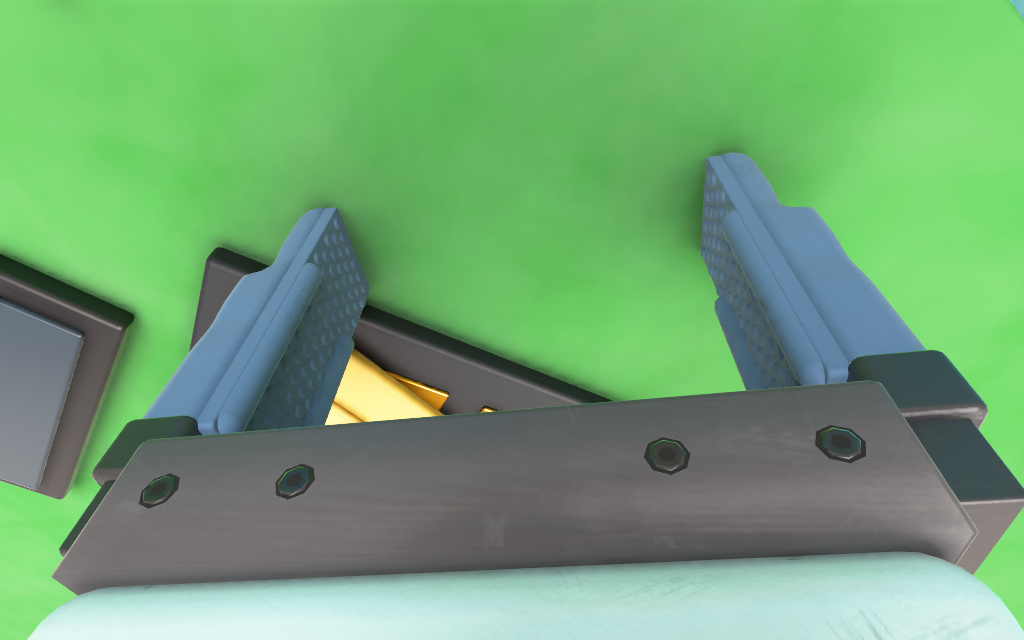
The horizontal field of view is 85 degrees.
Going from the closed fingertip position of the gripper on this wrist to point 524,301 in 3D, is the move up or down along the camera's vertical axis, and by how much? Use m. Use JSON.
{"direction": "down", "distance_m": 0.019}

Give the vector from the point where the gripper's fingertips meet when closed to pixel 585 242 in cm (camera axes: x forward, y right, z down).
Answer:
(0.2, 1.7, 0.3)

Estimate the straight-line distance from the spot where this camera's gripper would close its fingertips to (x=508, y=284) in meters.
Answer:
0.019

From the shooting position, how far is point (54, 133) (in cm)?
13.9

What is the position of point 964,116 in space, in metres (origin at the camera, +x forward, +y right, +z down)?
(0.129, 0.104, -0.047)

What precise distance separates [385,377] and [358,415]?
0.065ft

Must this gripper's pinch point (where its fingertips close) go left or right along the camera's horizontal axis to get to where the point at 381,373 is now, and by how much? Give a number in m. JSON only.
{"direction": "left", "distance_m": 0.042}

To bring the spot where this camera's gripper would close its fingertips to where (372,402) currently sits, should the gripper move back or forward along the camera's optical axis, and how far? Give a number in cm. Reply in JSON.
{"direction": "forward", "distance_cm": 2.4}

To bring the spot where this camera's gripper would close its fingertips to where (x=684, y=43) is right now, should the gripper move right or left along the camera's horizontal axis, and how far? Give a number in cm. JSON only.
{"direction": "right", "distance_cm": 3.5}

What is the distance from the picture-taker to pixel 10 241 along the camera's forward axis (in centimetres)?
16.0

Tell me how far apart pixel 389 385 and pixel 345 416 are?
0.064 ft

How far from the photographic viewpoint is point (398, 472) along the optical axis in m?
0.065

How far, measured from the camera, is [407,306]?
6.70 inches

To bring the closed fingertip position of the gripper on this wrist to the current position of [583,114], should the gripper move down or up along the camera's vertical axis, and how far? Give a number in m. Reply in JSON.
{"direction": "up", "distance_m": 0.024}

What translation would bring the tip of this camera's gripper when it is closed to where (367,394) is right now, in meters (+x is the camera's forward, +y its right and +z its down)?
(0.022, -0.047, 0.048)

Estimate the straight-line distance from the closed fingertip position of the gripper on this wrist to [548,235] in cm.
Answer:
0.8

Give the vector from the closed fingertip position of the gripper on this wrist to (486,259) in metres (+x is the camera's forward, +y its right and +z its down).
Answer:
(0.007, -0.010, 0.008)

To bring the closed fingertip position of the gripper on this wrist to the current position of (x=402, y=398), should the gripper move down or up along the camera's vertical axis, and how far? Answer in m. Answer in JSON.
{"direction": "down", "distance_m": 0.049}

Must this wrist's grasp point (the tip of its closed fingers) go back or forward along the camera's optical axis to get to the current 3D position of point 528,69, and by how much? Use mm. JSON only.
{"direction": "back", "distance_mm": 26}

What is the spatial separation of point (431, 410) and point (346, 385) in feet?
0.091
